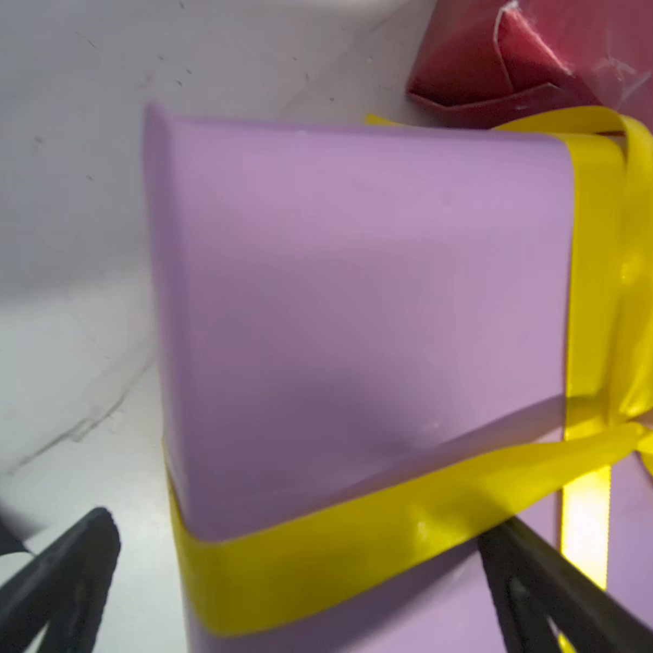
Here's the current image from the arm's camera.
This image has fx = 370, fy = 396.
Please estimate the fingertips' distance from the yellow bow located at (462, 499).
Approximately 4.1cm.
